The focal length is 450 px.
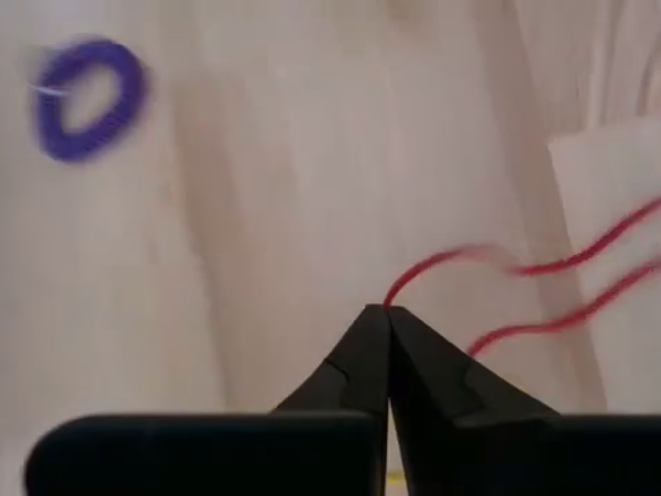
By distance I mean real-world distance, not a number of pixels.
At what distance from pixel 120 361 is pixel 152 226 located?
0.06m

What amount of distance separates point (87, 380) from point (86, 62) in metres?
0.14

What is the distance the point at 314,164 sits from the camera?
0.18m

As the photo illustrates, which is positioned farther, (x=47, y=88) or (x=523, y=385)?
(x=47, y=88)

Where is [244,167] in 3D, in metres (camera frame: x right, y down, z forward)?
(-0.035, -0.033, 0.182)

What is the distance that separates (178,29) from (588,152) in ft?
0.56

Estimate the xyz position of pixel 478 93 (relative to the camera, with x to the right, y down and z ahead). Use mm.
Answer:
(55, -58, 164)

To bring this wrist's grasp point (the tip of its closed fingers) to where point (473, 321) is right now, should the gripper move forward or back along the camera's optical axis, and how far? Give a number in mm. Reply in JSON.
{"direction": "forward", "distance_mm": 50}

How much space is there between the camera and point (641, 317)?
147 millimetres

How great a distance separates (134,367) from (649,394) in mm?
194

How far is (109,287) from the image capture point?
19.2 cm

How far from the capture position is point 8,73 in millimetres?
211

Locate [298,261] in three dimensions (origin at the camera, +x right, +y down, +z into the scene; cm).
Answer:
(-1.2, 0.5, 17.5)

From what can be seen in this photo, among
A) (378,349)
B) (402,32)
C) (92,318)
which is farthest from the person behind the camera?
(92,318)

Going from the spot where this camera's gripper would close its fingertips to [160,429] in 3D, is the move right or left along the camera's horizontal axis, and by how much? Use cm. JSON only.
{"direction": "left", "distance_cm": 2.8}

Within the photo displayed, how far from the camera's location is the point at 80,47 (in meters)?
0.20

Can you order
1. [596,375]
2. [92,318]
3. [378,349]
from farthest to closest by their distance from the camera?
1. [92,318]
2. [596,375]
3. [378,349]

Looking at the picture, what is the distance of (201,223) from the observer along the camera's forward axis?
185 mm

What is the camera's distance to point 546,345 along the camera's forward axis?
0.15m

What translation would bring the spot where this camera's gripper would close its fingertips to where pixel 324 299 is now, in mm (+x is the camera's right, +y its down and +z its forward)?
(-16, 0, 63)

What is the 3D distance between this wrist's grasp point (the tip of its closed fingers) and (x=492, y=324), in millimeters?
66

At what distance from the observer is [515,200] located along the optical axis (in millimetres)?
159

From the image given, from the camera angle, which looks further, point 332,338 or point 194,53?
point 194,53

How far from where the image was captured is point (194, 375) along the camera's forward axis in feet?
0.59

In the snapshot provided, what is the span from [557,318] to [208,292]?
0.434ft

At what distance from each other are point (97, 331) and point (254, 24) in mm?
145

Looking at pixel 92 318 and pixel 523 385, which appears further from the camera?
pixel 92 318
